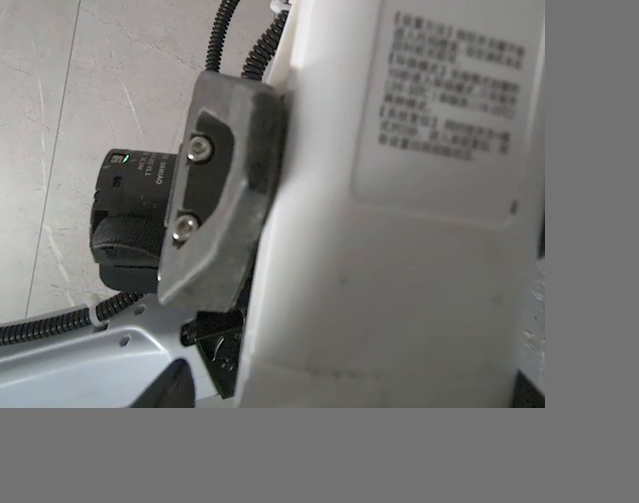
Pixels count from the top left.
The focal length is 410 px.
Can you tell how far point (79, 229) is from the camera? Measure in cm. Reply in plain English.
66cm, roughly.
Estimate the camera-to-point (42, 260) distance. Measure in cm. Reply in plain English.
Approximately 66cm.
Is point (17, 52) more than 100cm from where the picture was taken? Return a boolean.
false
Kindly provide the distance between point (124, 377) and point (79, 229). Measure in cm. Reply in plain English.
That's roughly 41cm.
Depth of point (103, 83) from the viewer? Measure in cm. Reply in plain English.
Estimated at 60cm.
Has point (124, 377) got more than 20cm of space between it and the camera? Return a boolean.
true
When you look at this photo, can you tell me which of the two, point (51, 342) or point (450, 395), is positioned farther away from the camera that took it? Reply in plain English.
I think point (51, 342).
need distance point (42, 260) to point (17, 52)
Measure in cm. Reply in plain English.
They're about 27cm apart.
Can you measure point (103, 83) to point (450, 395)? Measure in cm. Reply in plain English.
Straight line: 62cm.
